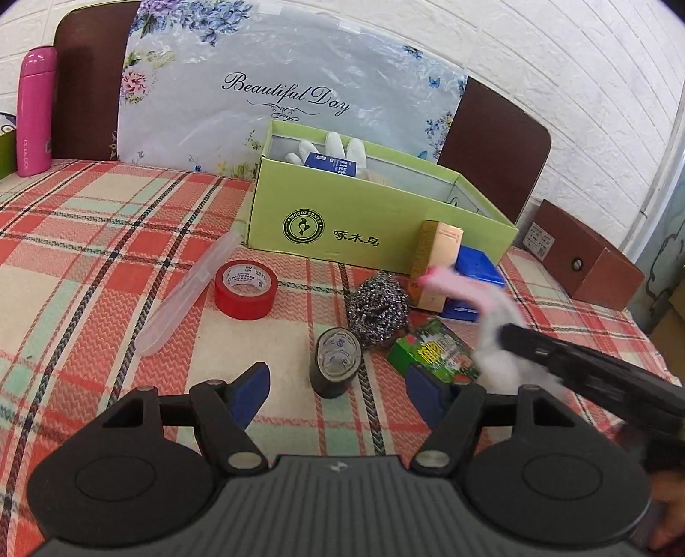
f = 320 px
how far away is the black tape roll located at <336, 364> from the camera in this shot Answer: 7.5 in.
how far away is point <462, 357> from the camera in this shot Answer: 8.9 in.
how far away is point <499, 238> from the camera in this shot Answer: 12.4 in.
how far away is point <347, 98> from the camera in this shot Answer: 14.8 in.
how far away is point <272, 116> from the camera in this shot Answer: 14.9 in.
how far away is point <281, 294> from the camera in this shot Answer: 9.9 in.
